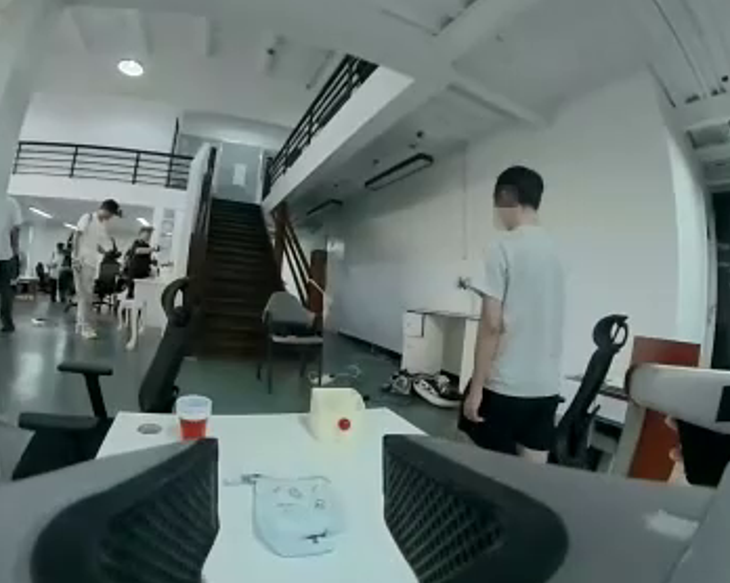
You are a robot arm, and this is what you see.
Depth reading at the staircase seen at 238,271, in centimeters?
430 cm
Distance of point 523,210 from the lens, in centimeters?
122 cm
How far is point 47,336 from the staircase seen at 238,271, in centimeters?
269 cm
need distance point 540,63 to point 569,443
(Unit: centimeters)
246 cm
i need the depth for point 554,200
(Unit: centimeters)
249 cm
